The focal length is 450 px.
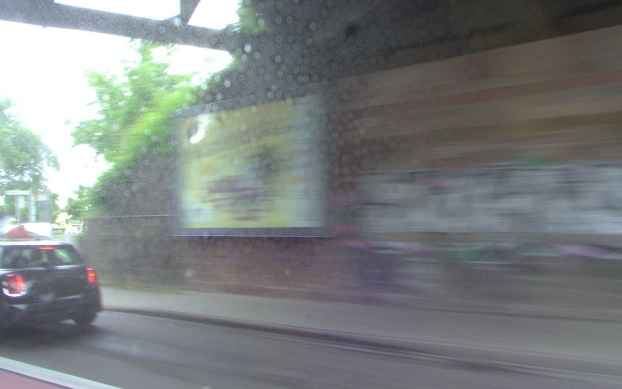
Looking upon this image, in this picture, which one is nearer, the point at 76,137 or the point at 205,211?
the point at 205,211

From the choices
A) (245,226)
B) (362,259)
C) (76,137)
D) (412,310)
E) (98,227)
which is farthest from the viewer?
(76,137)

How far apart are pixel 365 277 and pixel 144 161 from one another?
20.9 ft

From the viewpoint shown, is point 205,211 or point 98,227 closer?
point 205,211

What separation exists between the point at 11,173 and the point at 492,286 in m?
41.2

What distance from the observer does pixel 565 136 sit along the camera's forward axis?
23.5ft

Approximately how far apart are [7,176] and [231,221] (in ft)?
132

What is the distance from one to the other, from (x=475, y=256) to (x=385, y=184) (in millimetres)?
1955

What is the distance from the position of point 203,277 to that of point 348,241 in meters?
3.67

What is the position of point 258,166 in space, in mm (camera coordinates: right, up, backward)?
(-1092, 543, -9283)

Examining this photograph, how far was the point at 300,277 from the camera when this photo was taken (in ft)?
29.3

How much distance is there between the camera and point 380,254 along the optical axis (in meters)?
8.24

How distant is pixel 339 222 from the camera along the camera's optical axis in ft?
28.7

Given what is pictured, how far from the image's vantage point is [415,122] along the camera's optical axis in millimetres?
8189

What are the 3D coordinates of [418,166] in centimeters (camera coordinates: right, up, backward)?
(186, 46, -813)

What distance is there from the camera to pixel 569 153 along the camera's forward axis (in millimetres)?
7127

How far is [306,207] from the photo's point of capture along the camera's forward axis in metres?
8.74

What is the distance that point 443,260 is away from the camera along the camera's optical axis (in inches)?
304

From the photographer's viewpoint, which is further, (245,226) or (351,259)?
(245,226)

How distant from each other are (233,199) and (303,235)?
6.15 feet

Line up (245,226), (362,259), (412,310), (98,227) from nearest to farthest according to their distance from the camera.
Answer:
(412,310)
(362,259)
(245,226)
(98,227)

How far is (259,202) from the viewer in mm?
9288

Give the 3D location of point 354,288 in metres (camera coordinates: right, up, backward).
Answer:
(0.80, -1.71, -8.44)
